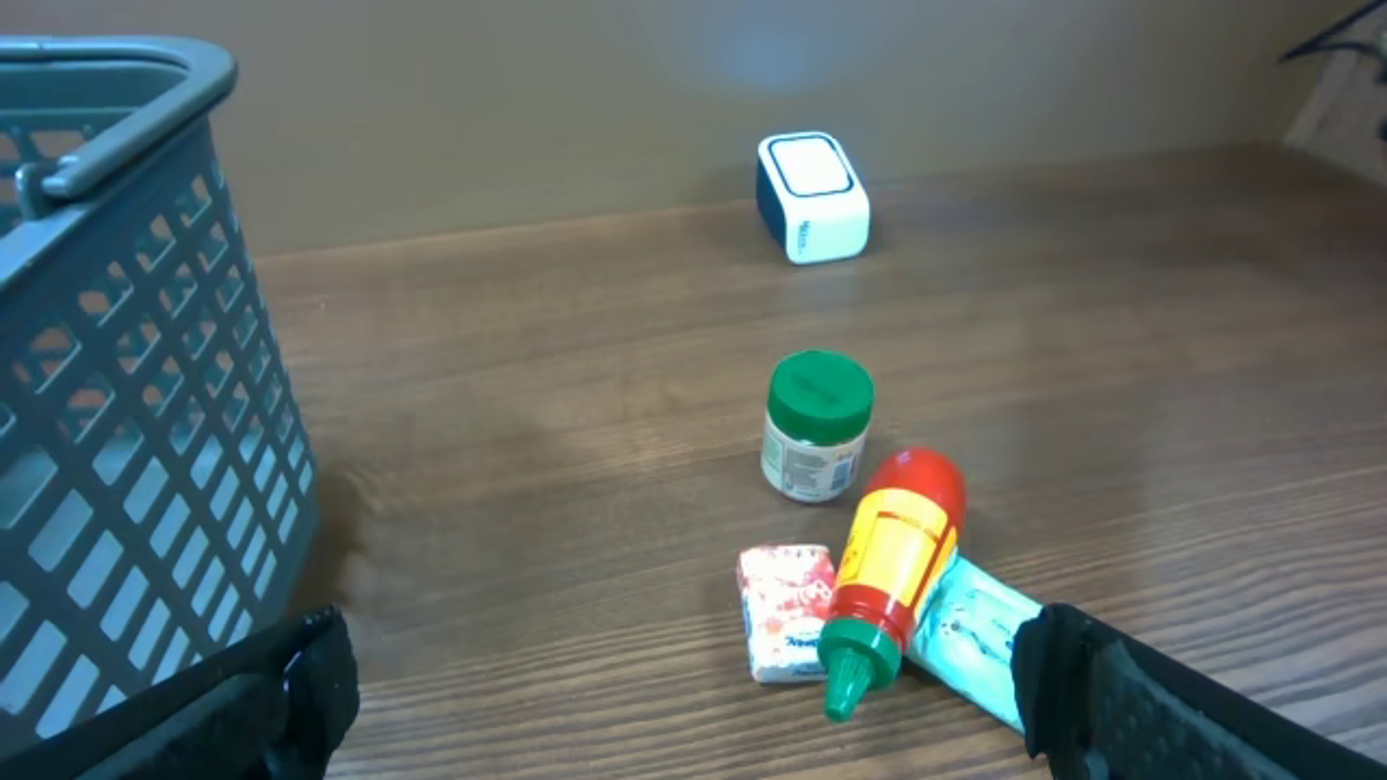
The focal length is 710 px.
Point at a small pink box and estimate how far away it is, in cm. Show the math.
Pixel: (783, 573)
Edges: (785, 547), (785, 681)
Apparent span = 681 − 547 = 134 px
Physical span ≈ 7.6 cm
Depth = focal length × physical span ÷ apparent span = 710 × 7.6 ÷ 134 = 40.3 cm
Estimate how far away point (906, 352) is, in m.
0.60
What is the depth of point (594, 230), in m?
0.76
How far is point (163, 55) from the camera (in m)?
0.32
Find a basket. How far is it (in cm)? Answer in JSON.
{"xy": [157, 456], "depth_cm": 27.7}
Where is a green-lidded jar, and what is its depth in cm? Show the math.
Pixel: (820, 397)
Edges: (806, 501), (827, 351)
Apparent span = √((827 − 806)² + (501 − 351)²) = 151 px
Physical span ≈ 10.1 cm
Depth = focal length × physical span ÷ apparent span = 710 × 10.1 ÷ 151 = 47.5 cm
